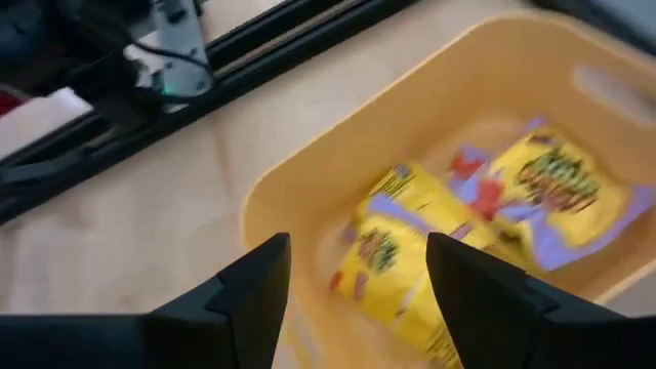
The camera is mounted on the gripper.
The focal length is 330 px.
Is the yellow bin at (502, 78) rightward of where the gripper currently is?
(A) No
(B) Yes
Answer: (B) Yes
I need the approach-axis distance from the fingertips to the yellow bin at (502, 78).
(A) 4.8 centimeters
(B) 7.7 centimeters
(C) 12.3 centimeters
(D) 19.7 centimeters
Answer: (C) 12.3 centimeters
Estimate the vertical offset, in the gripper's own frame, from the end-effector axis to the yellow bin at (502, 78).
(A) up 4.7 centimeters
(B) down 4.7 centimeters
Answer: (A) up 4.7 centimeters
